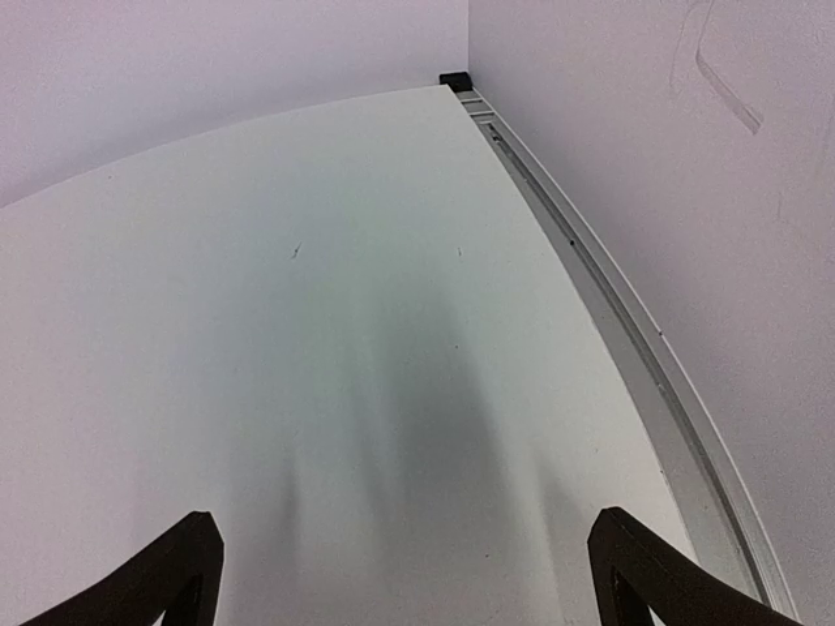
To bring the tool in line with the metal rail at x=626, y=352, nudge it right.
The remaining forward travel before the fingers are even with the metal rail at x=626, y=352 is 10.4 cm.
